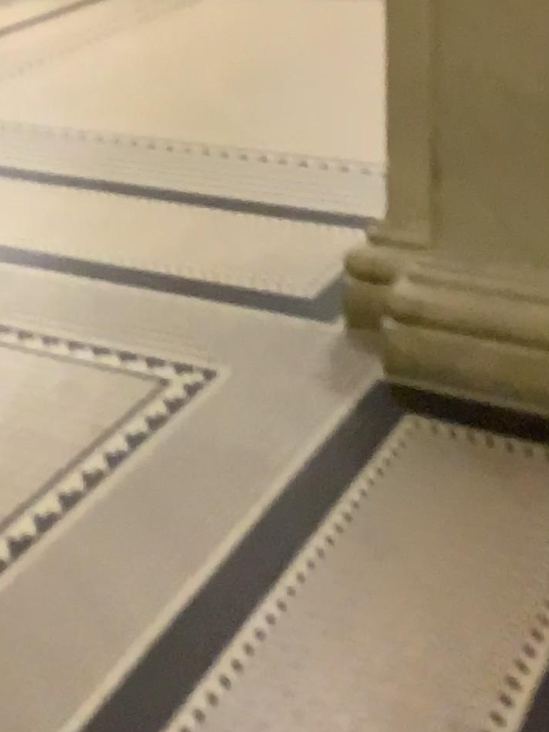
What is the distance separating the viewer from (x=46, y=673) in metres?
2.00

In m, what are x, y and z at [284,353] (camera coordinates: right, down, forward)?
(0.02, -0.03, 2.95)

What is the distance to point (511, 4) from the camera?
7.83ft

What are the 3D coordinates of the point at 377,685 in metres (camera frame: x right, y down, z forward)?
(0.16, 0.49, 1.97)

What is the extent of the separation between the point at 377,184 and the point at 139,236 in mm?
808

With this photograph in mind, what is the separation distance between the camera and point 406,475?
2479 mm

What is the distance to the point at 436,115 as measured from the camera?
2.62 meters

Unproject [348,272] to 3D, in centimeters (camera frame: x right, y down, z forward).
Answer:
(18, -23, 295)

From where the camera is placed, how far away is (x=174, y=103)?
482cm

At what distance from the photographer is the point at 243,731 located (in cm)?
189

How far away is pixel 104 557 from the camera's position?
2268 mm

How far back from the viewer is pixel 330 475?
8.15 feet

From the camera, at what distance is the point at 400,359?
9.10 feet
